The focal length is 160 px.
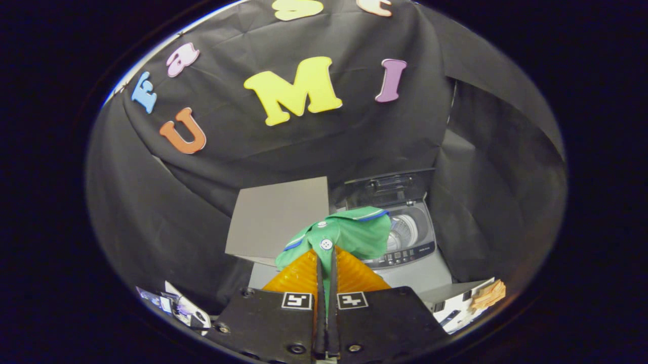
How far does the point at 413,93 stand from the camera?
22.79 inches

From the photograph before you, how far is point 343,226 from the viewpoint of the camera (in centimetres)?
13.9

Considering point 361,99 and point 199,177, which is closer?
point 361,99

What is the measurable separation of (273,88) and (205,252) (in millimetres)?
1412

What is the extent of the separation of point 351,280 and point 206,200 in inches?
54.12

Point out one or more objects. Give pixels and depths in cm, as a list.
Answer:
- washing machine [405, 242]: 69.7 cm
- green shirt [349, 235]: 13.7 cm

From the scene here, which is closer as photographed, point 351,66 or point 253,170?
point 351,66

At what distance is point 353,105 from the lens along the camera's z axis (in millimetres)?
667

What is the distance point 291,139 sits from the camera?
805 millimetres

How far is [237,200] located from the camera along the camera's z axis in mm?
589

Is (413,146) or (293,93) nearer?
(293,93)

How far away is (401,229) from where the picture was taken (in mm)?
752

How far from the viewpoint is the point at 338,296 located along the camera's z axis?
6.2cm

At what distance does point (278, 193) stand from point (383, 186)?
40.2 cm

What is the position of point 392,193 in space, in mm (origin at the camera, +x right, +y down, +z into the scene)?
(265, 43, 647)

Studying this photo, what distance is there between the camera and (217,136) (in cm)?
69.2

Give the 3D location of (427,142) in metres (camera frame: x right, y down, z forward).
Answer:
(0.576, -0.285, 0.794)

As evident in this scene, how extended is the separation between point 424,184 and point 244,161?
38.96 inches
